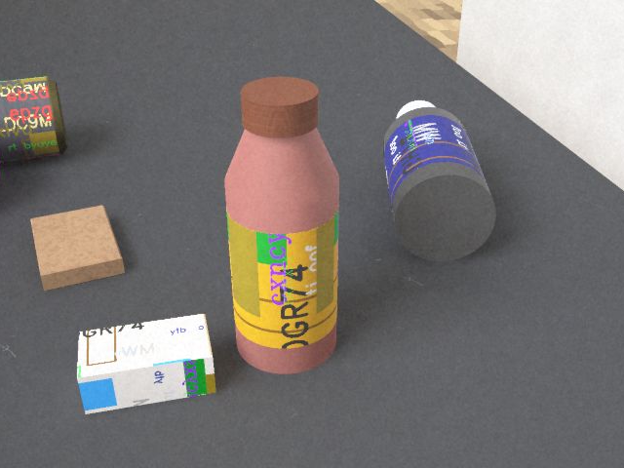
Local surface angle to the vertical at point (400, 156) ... 38 degrees
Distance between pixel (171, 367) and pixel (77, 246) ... 12.4 cm
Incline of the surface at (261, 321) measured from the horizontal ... 90 degrees
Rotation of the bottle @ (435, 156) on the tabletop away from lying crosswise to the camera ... 89 degrees
